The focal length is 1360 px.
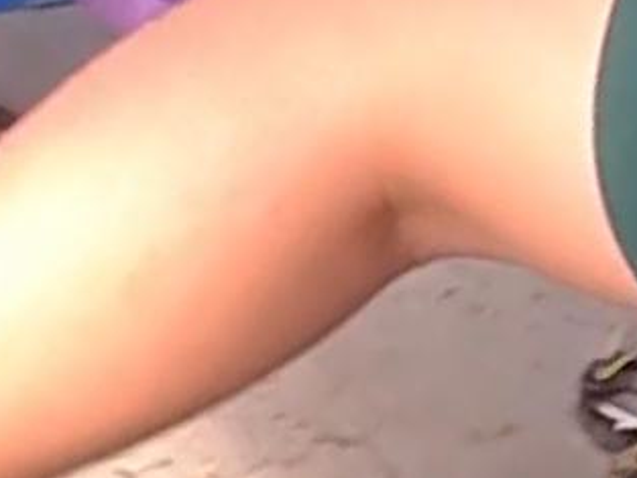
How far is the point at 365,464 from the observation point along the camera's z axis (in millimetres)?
1037

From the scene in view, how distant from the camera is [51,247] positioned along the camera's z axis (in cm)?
32.0

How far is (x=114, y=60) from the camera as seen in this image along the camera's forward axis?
33.9 cm

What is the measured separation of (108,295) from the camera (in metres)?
0.322

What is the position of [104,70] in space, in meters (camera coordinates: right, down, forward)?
(-0.054, -0.042, 0.339)

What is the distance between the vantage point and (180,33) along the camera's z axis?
33.1 cm

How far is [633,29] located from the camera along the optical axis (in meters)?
0.258

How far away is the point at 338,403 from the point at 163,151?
2.548 feet

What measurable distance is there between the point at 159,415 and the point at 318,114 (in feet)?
0.308

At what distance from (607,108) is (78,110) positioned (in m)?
0.135

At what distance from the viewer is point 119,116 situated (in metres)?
0.324

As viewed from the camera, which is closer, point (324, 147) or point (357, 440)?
point (324, 147)

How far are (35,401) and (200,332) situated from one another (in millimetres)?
46

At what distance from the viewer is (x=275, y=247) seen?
0.321m

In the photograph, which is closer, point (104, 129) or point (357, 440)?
point (104, 129)

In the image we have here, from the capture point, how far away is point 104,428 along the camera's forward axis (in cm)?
34.4

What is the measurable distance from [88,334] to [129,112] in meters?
0.055

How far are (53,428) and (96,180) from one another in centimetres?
6.7

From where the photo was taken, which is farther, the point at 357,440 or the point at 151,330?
the point at 357,440

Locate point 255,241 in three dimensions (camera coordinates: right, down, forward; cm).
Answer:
(-1.5, 0.0, 31.9)

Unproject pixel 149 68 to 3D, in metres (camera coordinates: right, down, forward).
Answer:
(-0.041, -0.041, 0.329)
